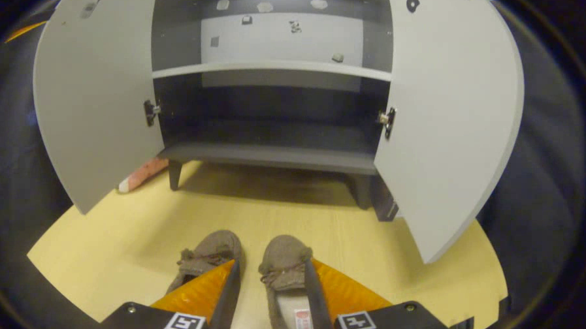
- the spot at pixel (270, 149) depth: 43.5 cm
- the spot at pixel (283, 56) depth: 55.2 cm
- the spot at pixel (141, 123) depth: 31.9 cm
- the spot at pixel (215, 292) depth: 8.8 cm
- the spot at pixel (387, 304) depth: 7.4 cm
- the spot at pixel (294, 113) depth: 64.0 cm
